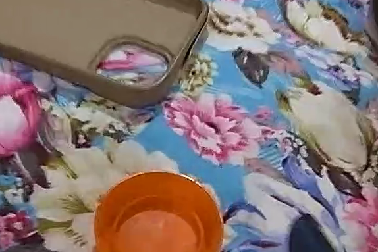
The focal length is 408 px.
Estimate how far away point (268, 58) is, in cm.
18.3
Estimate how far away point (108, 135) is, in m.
0.157
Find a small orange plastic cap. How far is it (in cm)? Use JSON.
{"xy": [156, 232], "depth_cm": 13.1}
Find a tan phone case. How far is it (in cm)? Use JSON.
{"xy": [69, 20], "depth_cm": 19.6}
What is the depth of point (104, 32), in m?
0.191
